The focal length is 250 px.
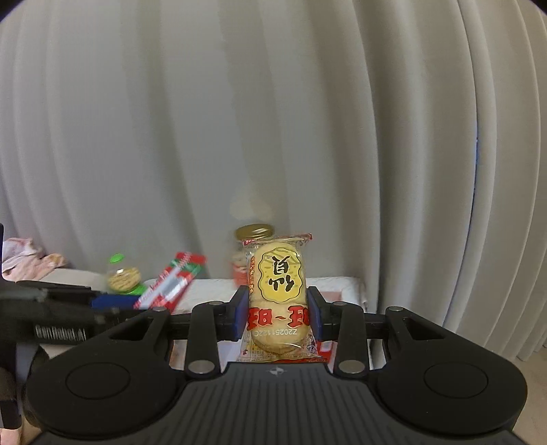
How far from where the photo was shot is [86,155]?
504mm

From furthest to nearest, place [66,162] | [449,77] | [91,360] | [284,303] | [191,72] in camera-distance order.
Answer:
1. [66,162]
2. [191,72]
3. [449,77]
4. [284,303]
5. [91,360]

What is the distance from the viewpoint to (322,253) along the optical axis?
608 mm

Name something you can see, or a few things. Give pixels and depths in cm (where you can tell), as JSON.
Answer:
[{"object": "yellow rice cracker packet", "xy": [279, 287], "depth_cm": 12.5}, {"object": "red packet", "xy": [174, 279]}]

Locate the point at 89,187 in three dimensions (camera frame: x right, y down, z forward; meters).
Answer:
(-0.485, -0.124, 0.538)

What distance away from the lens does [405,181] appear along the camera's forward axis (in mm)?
432

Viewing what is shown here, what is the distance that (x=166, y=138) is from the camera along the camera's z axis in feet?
1.680

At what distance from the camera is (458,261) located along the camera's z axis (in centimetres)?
47.1

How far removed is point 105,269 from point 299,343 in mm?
729

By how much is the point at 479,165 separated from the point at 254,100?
47.9 cm

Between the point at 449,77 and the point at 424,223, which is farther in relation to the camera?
the point at 424,223

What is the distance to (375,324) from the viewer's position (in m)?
0.087

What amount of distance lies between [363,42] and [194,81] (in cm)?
34.6

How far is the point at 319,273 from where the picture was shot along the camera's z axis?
2.067 feet

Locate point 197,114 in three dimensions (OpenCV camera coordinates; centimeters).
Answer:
(-16.3, -25.4, 48.5)

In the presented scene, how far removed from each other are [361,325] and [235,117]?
1.661 feet

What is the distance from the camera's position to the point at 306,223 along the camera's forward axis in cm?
57.5

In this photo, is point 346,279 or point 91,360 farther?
point 346,279
